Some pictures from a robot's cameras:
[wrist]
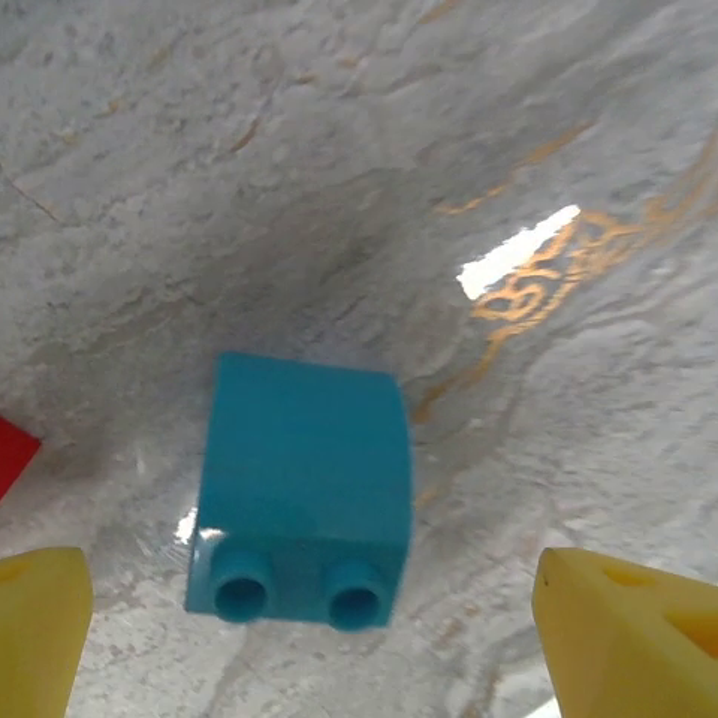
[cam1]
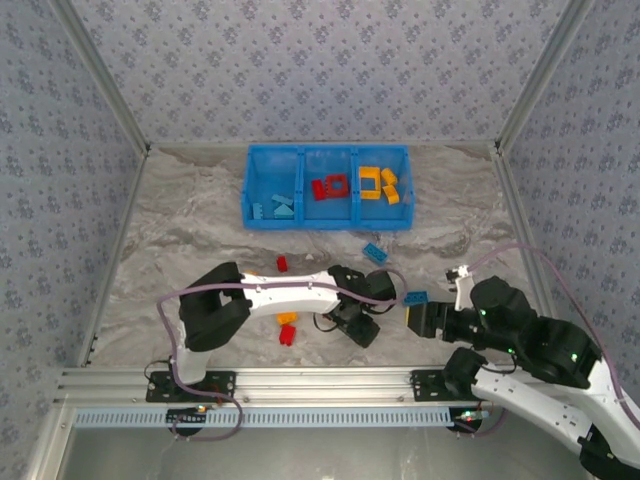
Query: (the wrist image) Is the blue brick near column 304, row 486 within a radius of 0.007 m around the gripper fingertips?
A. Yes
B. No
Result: B
